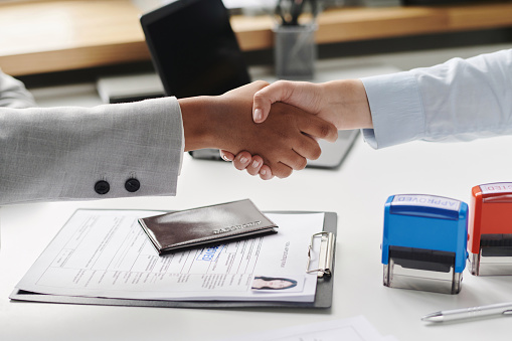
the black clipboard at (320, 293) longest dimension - 315 mm
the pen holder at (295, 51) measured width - 76 mm
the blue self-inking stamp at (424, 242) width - 81 mm
